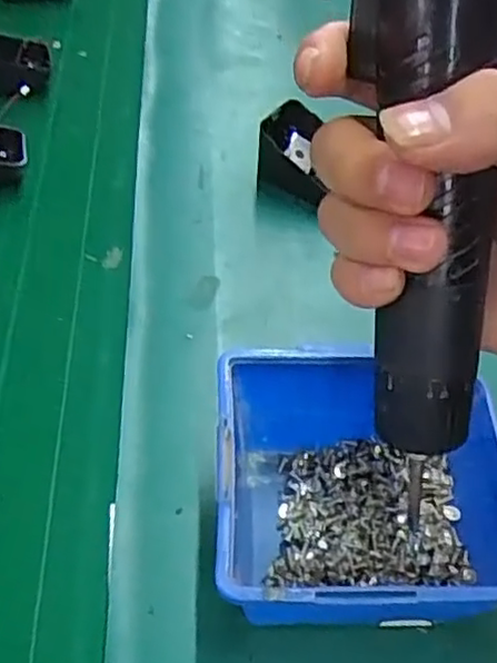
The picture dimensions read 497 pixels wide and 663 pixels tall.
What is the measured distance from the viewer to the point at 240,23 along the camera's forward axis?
2.084ft

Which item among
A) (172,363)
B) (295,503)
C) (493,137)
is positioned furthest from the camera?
(172,363)

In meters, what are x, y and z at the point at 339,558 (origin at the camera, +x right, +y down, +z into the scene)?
(0.038, 0.096, 0.297)

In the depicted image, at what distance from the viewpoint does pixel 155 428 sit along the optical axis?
0.356 meters

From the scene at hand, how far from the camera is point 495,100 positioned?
7.11 inches

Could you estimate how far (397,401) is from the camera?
0.241 meters

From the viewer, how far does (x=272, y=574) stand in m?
0.299

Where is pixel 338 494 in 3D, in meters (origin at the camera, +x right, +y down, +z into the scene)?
(0.041, 0.075, 0.325)

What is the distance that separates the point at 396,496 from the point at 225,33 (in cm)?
44.8

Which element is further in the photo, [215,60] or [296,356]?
[215,60]

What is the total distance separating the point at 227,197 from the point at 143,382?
0.517ft

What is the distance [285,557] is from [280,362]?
84 millimetres

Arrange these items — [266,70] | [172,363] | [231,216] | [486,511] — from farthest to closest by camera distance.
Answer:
[266,70] → [231,216] → [172,363] → [486,511]

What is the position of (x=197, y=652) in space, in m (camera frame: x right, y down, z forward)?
(-0.020, 0.127, 0.278)

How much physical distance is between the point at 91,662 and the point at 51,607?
0.032m

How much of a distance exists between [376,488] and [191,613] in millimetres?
98

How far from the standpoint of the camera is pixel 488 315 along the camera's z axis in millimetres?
245

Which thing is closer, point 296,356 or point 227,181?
point 296,356

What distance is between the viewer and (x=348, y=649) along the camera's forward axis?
0.930 ft

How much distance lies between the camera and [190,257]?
1.414ft

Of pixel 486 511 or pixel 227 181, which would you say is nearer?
pixel 486 511

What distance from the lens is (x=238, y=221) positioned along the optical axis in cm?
46.5
